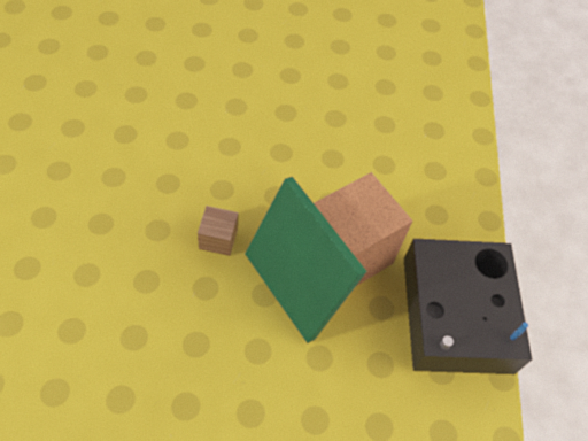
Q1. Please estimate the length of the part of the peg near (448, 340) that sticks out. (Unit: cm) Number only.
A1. 1

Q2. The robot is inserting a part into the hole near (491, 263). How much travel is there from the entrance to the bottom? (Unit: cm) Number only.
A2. 3

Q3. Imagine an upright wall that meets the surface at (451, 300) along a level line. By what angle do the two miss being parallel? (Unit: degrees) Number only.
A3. 90

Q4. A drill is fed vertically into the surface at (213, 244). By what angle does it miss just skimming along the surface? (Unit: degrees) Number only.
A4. 0

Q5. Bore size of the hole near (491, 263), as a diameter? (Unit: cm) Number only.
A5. 3

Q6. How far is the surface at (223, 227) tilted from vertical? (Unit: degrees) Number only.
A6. 90

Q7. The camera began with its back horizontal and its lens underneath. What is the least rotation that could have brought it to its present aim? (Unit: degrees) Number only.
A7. 31

